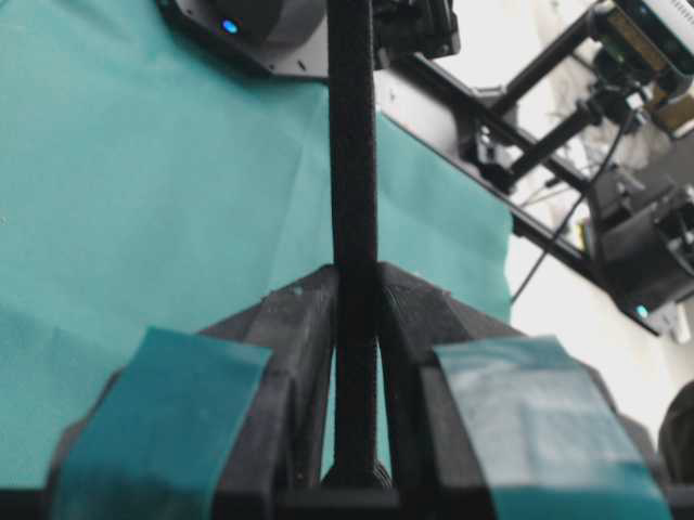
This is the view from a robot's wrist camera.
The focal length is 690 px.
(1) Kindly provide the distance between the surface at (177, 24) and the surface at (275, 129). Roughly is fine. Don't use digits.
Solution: twelve centimetres
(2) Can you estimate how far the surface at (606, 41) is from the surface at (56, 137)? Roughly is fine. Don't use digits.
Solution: forty-one centimetres
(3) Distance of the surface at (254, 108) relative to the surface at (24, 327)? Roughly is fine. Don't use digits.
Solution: thirty-one centimetres
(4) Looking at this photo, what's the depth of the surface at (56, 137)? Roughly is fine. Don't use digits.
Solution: forty-five centimetres
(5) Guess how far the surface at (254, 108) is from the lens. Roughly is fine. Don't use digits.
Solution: sixty-one centimetres
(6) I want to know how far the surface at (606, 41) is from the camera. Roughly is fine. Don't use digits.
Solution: fifty-three centimetres
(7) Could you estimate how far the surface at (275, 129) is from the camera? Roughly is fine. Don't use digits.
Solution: sixty-one centimetres
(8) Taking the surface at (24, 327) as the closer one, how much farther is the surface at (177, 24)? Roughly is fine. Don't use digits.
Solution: twenty-three centimetres
